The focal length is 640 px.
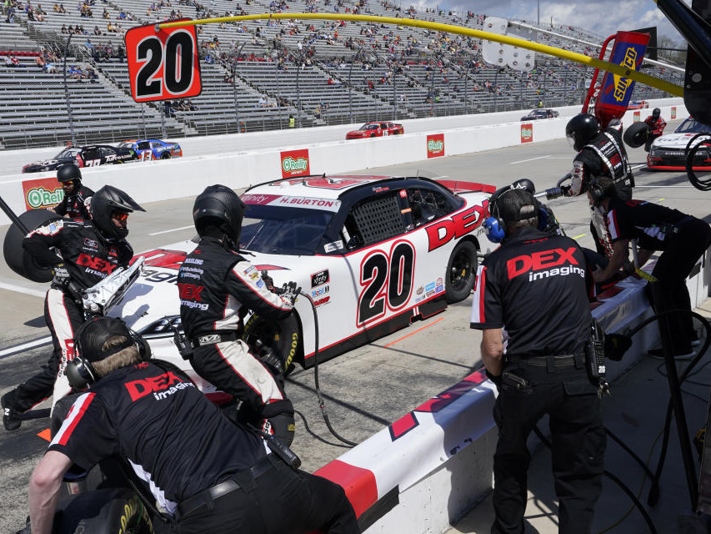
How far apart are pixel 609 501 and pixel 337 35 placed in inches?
2122

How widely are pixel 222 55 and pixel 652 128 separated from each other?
30.0 meters

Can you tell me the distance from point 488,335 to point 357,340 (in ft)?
10.2

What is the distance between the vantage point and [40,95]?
30.3 metres

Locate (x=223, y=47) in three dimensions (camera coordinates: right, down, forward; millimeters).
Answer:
(-8861, -14772, 42957)

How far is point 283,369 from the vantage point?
507 cm

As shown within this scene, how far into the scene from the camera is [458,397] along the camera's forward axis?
3.48 m

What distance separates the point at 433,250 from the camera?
6816mm

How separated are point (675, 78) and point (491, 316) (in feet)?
196

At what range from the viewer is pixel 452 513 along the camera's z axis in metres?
3.38

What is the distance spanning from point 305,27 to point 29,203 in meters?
41.4

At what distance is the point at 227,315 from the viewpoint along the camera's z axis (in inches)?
147

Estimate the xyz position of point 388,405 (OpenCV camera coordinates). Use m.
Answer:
(0.26, 1.09, 5.05)

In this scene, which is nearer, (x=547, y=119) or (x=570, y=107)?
(x=547, y=119)

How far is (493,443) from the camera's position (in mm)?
3618

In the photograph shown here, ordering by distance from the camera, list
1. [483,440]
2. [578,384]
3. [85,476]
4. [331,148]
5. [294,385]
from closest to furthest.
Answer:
[85,476]
[578,384]
[483,440]
[294,385]
[331,148]

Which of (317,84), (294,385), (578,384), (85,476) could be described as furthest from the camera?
(317,84)

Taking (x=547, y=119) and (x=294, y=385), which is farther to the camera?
(x=547, y=119)

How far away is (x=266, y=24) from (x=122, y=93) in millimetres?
20021

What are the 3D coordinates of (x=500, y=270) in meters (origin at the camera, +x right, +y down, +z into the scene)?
(0.67, 0.02, 2.98)

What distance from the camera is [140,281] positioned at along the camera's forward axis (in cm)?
519

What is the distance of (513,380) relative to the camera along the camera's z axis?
2.96 m

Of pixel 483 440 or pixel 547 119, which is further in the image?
pixel 547 119
